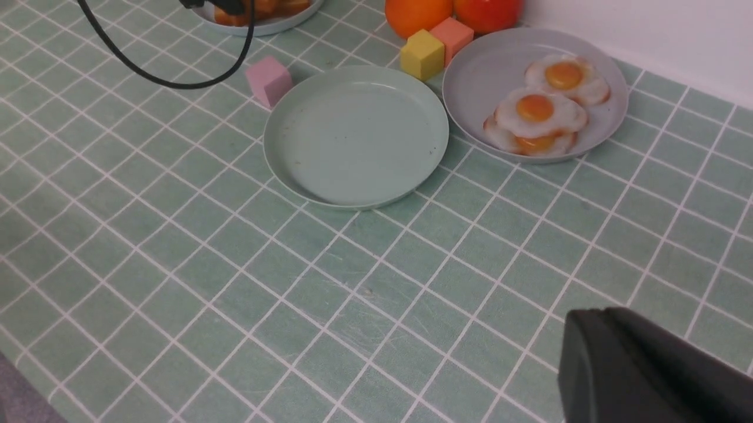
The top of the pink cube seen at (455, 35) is 1.5 inches above the table.
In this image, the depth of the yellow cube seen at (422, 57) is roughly 22.2 inches.
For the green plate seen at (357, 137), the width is 7.4 inches.
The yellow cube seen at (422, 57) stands 1.6 inches high.
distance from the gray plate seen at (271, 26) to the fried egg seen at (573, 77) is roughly 13.9 inches
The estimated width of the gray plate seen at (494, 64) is 7.4 inches.
